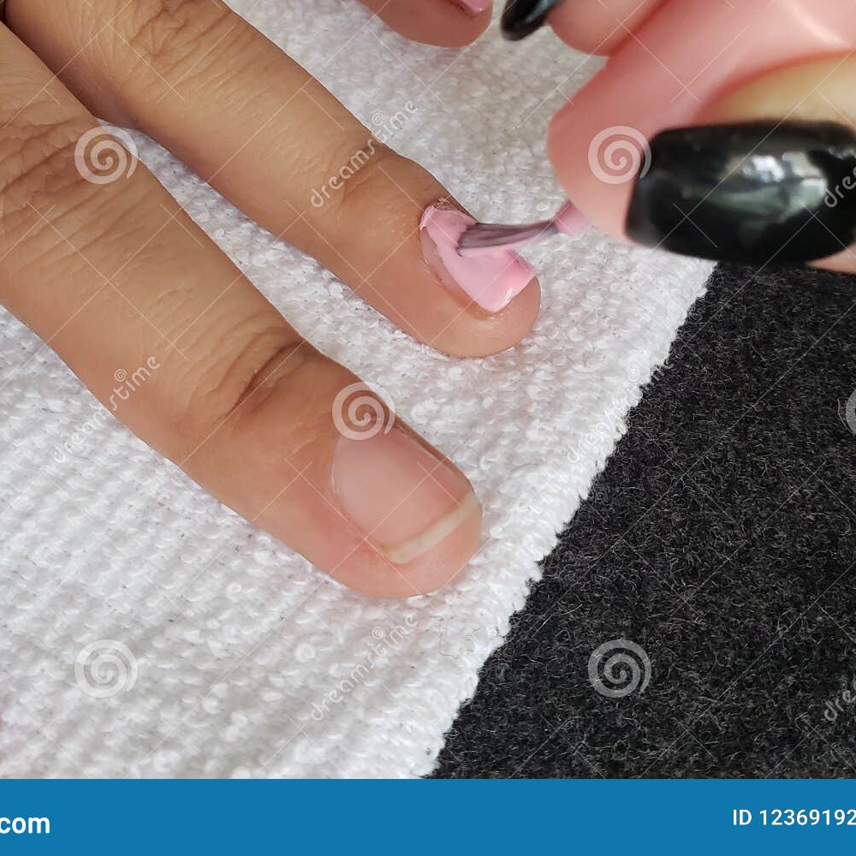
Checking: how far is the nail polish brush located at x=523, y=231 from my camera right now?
13.4 cm
